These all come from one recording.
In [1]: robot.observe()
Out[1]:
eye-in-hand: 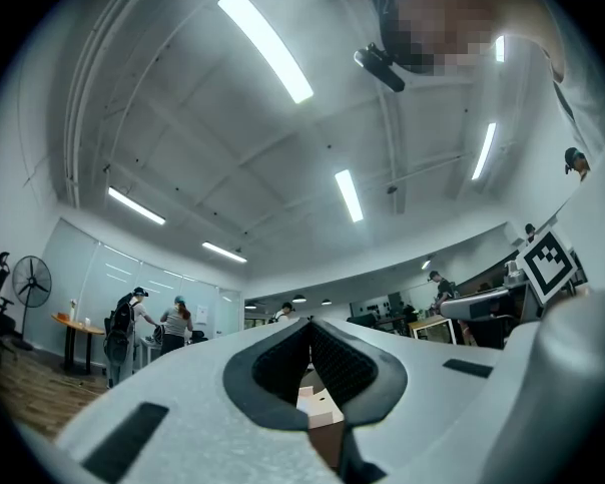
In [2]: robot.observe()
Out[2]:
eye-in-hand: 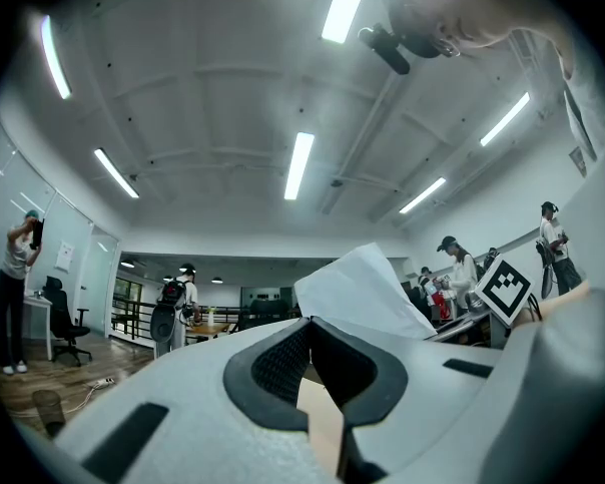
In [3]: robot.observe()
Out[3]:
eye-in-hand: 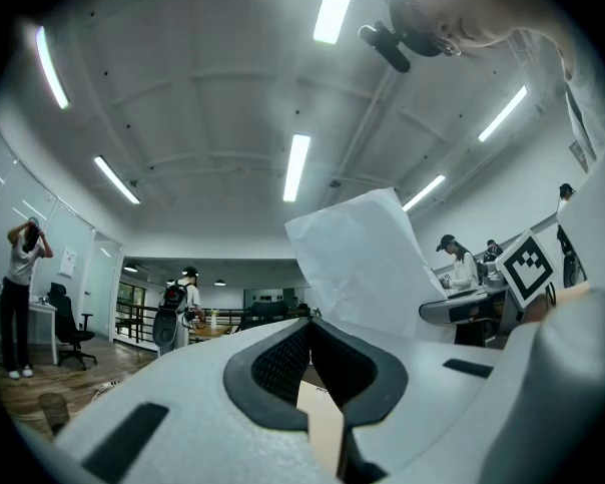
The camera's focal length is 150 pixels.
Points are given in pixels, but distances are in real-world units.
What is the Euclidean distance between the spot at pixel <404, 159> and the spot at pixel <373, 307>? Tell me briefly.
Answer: roughly 11.5 ft
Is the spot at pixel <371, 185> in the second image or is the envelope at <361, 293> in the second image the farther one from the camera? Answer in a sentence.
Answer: The spot at pixel <371, 185> in the second image is more distant.
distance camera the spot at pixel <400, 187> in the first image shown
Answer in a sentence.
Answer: The camera is 9.3 ft from the spot at pixel <400, 187> in the first image shown.
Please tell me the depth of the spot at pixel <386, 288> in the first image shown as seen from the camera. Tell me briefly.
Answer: Maybe 17.0 ft.
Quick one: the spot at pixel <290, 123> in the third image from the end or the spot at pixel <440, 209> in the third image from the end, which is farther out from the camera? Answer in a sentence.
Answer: The spot at pixel <440, 209> in the third image from the end is further away.
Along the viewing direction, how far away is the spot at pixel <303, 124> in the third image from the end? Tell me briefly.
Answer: Close to 6.6 ft.
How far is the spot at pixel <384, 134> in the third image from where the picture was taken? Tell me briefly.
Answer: About 6.9 ft from the camera.
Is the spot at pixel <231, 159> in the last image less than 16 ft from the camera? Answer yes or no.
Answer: yes
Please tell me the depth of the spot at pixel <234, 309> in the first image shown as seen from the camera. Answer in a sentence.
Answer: It's 14.5 ft away.
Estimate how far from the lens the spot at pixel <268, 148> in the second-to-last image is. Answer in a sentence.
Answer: The camera is 8.2 ft from the spot at pixel <268, 148> in the second-to-last image.
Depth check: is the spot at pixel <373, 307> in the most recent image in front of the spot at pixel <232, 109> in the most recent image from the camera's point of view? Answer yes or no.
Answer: yes
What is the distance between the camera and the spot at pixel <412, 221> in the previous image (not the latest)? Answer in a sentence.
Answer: The camera is 13.6 ft from the spot at pixel <412, 221> in the previous image (not the latest).
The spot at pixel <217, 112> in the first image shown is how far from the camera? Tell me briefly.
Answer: 5.6 ft, roughly.
